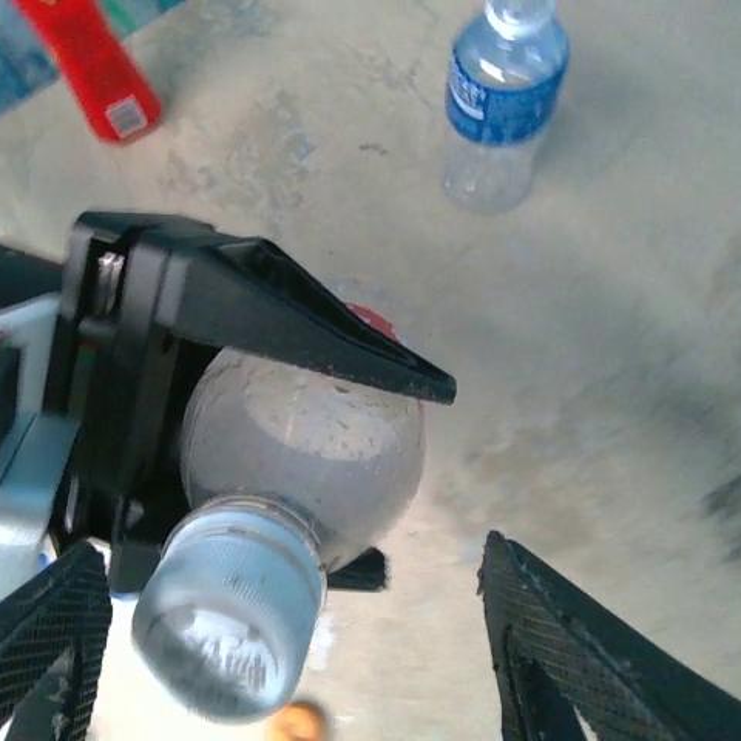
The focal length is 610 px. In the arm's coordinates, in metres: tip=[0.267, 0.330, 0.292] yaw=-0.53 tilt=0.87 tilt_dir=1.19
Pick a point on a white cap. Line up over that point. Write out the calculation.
White cap: pixel (230, 618)
Going straight down, the gripper lands at: (300, 575)
Error right in the picture: about -0.010 m
Error up in the picture: about -0.007 m
Picture right, in the arm's axes = (cos(yaw), sin(yaw)) = (cos(-0.53), sin(-0.53)) = (0.863, -0.506)
Picture up, in the arm's axes = (-sin(yaw), cos(yaw)) = (0.506, 0.863)
Move = error right * picture right + error up * picture up = -0.010 * (0.863, -0.506) + (-0.007) * (0.506, 0.863) = (-0.012, -0.001) m
Goal = tip + move = (0.267, 0.330) + (-0.012, -0.001) = (0.255, 0.329) m
Distance to move = sqrt((-0.012)^2 + (-0.001)^2) = 0.012 m
Already lined up (within 0.02 m)? 0.012 < 0.02, so yes
